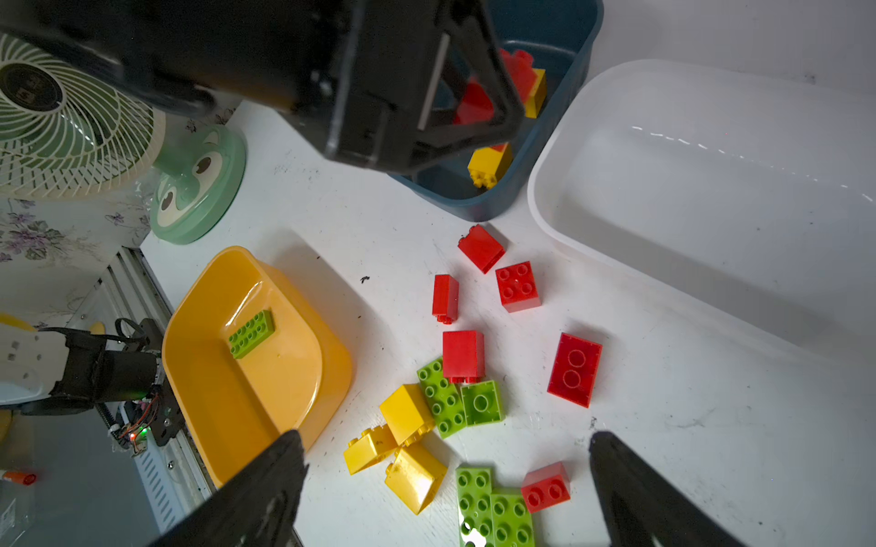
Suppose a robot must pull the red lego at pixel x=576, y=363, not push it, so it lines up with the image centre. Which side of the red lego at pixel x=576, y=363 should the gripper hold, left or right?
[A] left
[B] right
A
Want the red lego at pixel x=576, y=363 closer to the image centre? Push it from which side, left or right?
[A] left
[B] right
B
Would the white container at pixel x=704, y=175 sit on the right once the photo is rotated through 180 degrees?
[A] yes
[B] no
B
